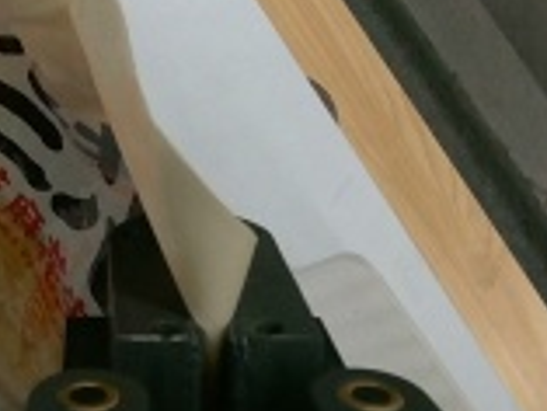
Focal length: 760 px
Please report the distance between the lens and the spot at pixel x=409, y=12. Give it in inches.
60.7 in.
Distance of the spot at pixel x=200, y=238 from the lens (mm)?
Maybe 90 mm.
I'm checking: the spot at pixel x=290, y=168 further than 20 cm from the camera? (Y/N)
Y
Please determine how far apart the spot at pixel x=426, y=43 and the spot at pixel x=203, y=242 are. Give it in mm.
approx 1508 mm
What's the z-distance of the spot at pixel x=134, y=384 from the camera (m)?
Roughly 0.071 m.
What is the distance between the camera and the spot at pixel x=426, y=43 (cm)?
Maybe 153.7 cm.
